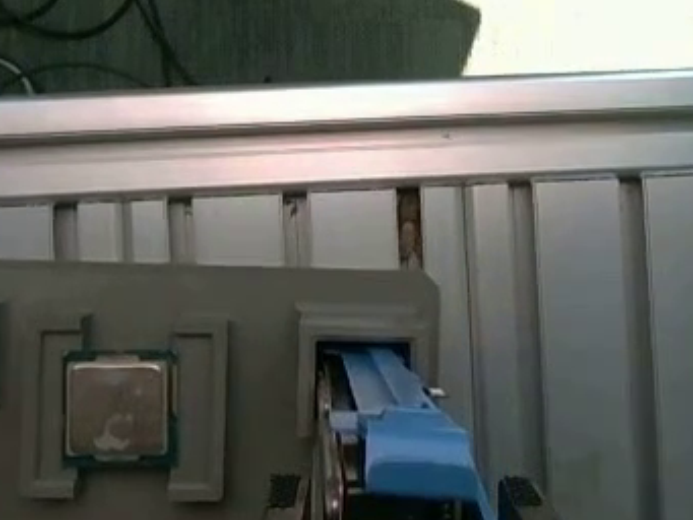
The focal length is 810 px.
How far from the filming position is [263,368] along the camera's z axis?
0.884 feet

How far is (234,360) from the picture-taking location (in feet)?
0.88

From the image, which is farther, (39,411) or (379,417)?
(39,411)

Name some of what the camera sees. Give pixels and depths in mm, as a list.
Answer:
- ribbed metal table (685,311): 287 mm
- disk (411,441): 140 mm
- processor chip (120,407): 263 mm
- grey fixture tray (240,311): 271 mm

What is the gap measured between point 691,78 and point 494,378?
0.13 meters

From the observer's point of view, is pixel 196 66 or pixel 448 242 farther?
pixel 196 66

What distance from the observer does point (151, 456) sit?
0.27m

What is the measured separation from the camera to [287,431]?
0.27 meters

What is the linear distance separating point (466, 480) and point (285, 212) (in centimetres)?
16.6

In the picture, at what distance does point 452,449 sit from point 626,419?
174 mm

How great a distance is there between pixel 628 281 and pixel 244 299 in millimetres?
136

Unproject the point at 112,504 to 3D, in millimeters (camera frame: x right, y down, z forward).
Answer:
(-77, 81, 273)

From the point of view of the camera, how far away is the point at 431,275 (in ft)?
0.93

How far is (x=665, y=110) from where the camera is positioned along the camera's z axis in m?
0.28

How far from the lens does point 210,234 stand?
0.28 meters

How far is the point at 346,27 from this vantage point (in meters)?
1.14

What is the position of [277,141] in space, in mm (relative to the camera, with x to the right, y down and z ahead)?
(-24, -42, 283)

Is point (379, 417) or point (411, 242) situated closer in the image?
point (379, 417)
